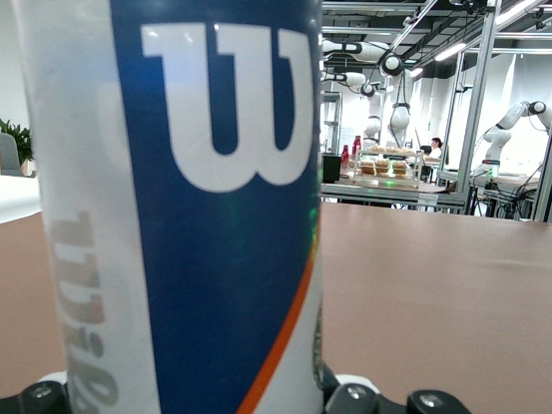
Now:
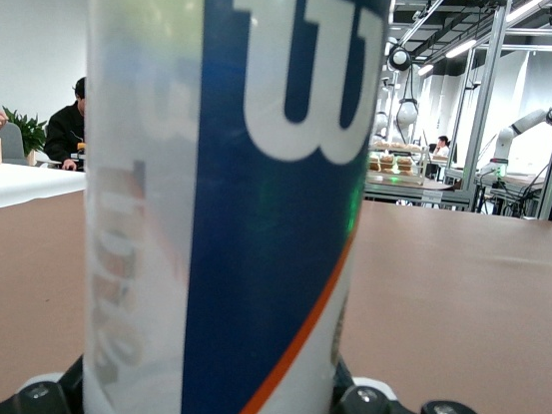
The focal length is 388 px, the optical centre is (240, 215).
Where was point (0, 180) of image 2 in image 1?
[1, 192]
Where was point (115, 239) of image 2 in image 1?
moved
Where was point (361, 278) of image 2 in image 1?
[368, 285]
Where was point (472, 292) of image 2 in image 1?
[476, 296]
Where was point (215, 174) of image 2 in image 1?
moved
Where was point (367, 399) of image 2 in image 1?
on the gripper
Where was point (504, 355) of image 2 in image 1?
[511, 358]
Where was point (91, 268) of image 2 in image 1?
moved
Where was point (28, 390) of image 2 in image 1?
on the gripper
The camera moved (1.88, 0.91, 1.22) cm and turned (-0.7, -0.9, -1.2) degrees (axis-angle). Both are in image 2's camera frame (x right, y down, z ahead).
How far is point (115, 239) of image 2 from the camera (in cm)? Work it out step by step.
Same point in image 1: it moved, so can't triangulate
Depth ≈ 8.0 cm
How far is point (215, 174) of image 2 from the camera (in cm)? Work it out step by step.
Same point in image 1: it moved, so can't triangulate
Depth ≈ 7.2 cm
